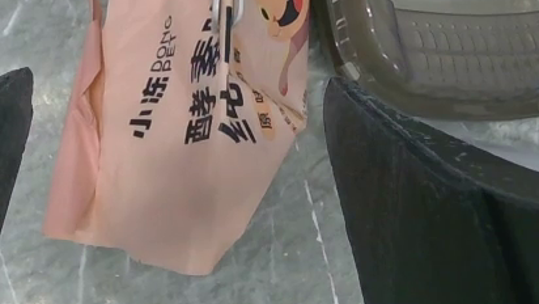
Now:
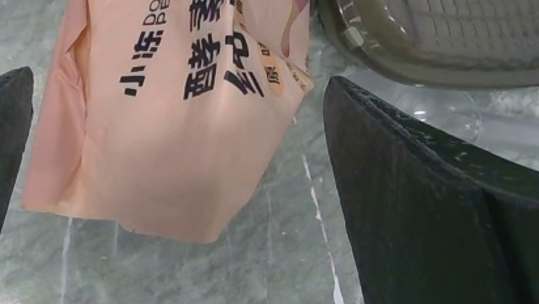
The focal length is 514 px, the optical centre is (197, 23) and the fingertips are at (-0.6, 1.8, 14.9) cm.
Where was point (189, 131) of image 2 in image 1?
[188, 174]
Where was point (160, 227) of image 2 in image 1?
[163, 259]
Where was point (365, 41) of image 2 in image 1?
[361, 75]
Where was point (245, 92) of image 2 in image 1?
[237, 140]
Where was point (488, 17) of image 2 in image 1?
[480, 52]
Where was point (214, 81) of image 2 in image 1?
[210, 131]
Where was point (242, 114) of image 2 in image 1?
[235, 161]
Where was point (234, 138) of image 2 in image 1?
[227, 183]
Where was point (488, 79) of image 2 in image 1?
[482, 110]
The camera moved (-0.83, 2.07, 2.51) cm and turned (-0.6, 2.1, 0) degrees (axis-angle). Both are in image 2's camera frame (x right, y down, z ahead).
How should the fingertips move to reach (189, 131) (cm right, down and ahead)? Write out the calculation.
Match in image 1: (188, 174)
Lens distortion: small
With the camera's turn undone = (188, 174) rotated by (0.6, -2.1, 0) degrees = (169, 168)
Disparity in y = 168 - 131 = 37 px
Pixels from centre = 168 - 23 = 145 px
Depth = (focal length × move down - pixels from centre × move ahead) / disparity = (514 × 2.07 - 145 × 2.51) / 37 = (1063.98 - 363.95) / 37 = 700.03 / 37 = 18.9 cm
Right of the camera = (x - centre x) × depth / focal length = (189 - 197) × 18.9 / 514 = -0.3 cm
Down from the camera = (y - centre y) × depth / focal length = (131 - 23) × 18.9 / 514 = 4.0 cm
From the fingertips = (right, down, depth) - fingertips = (-0.3, 4.0, 18.9) - (-0.6, 1.8, 14.9) = (0.3, 2.2, 4.0) cm
Between the fingers? no
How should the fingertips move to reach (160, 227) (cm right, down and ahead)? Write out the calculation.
Match in image 1: (163, 259)
Lens distortion: small, but the parallax is too slight for a reliable depth
Depth by eye ≈ 18.7 cm
Right of the camera = (x - centre x) × depth / focal length = (160 - 197) × 18.7 / 514 = -1.3 cm
Down from the camera = (y - centre y) × depth / focal length = (227 - 23) × 18.7 / 514 = 7.4 cm
From the fingertips = (right, down, depth) - fingertips = (-1.3, 7.4, 18.7) - (-0.6, 1.8, 14.9) = (-0.7, 5.6, 3.8) cm
Between the fingers? no
